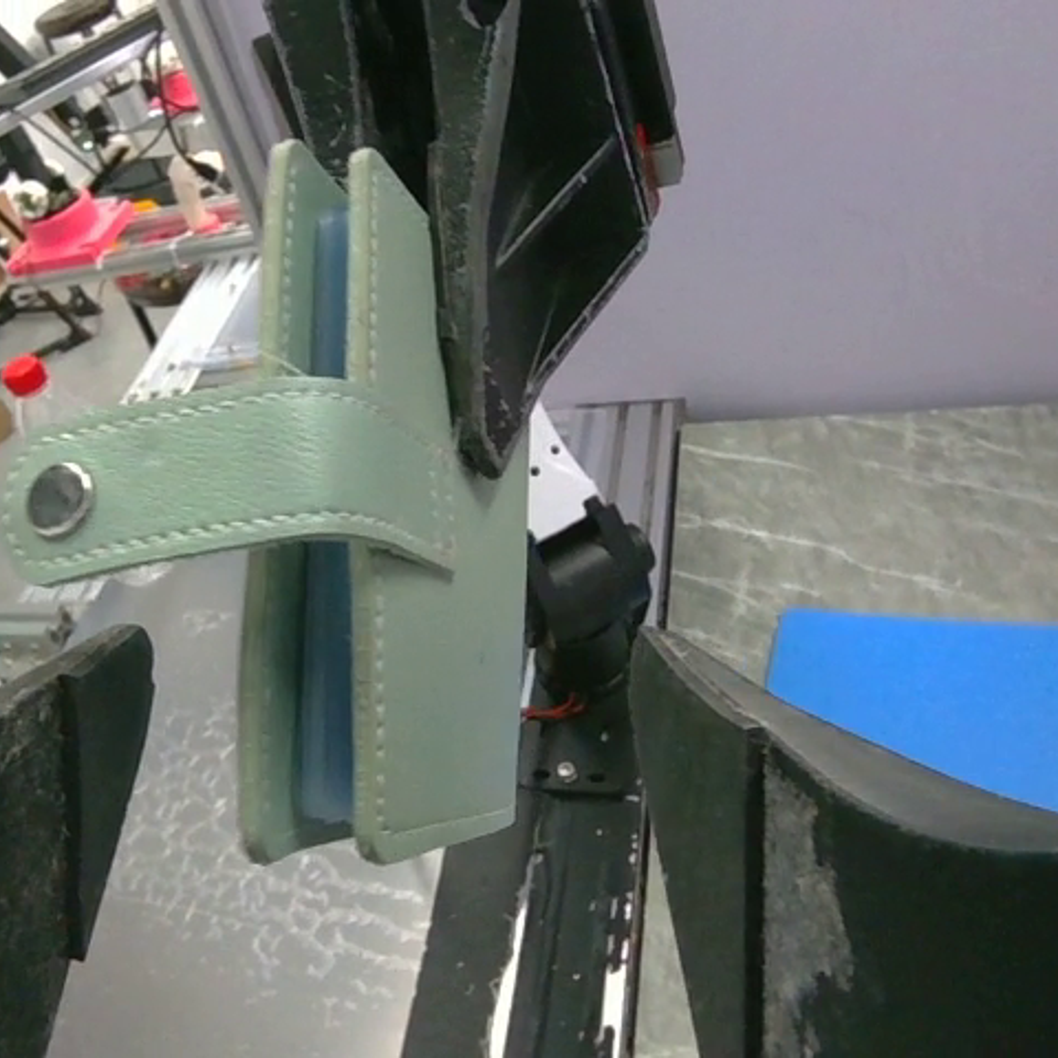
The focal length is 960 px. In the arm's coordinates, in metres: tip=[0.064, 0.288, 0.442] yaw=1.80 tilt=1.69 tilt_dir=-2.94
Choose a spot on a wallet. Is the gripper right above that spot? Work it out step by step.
Wallet: at (292, 463)
Where the gripper would land: (392, 644)
Gap right in the picture ≈ -0.003 m
Gap up in the picture ≈ -0.002 m
Picture right, in the arm's axes = (cos(yaw), sin(yaw)) = (cos(1.80), sin(1.80)) = (-0.227, 0.974)
Picture up, in the arm's axes = (-sin(yaw), cos(yaw)) = (-0.974, -0.227)
Move = gap right × picture right + gap up × picture up = -0.003 × (-0.227, 0.974) + (-0.002) × (-0.974, -0.227) = (0.003, -0.002) m
Target = tip + move = (0.064, 0.288) + (0.003, -0.002) = (0.067, 0.286) m
Distance to move = √(0.003² + (-0.002)²) = 0.004 m
Lined up (within 0.02 m)? 0.004 < 0.02, so yes
